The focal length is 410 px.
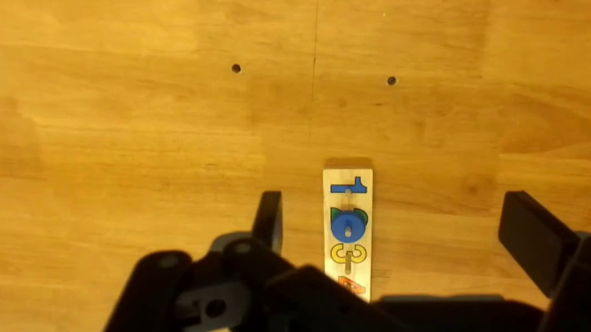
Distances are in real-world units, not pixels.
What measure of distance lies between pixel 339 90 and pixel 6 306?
52.8 cm

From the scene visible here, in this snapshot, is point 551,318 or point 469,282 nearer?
point 551,318

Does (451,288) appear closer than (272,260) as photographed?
No

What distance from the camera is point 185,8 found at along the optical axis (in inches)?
16.43

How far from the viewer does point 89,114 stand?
0.47 metres

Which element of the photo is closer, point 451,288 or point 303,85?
point 303,85

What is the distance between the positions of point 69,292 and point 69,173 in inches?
6.63

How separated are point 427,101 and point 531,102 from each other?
0.10 metres

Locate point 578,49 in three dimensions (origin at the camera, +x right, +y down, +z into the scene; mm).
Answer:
(273, -113, 378)

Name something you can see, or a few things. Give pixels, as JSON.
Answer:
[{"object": "board", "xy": [333, 268]}, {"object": "ring", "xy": [343, 224]}]

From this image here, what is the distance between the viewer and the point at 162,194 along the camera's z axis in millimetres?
488

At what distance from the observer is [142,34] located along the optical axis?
43.2 cm

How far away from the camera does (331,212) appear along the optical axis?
458 millimetres

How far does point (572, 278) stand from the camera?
0.09m

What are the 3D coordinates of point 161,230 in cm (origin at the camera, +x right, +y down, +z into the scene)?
(-16.0, 7.7, 50.4)

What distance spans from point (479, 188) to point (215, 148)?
292 mm

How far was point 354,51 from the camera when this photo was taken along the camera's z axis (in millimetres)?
408

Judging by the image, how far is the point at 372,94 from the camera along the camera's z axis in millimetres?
418
